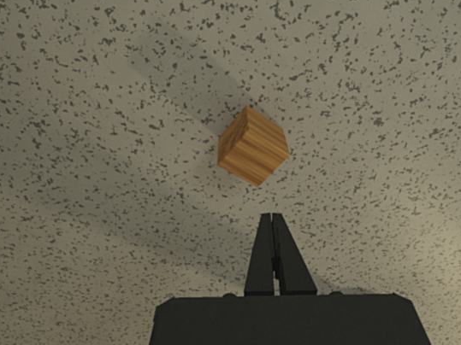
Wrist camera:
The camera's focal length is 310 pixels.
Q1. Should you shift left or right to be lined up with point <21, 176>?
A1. My answer: left.

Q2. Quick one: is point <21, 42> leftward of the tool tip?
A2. yes

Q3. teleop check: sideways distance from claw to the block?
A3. Looks like 0.8 cm to the left.

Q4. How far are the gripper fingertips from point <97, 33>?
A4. roughly 14.5 cm

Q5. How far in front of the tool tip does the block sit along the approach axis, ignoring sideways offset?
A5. Approximately 5.2 cm.

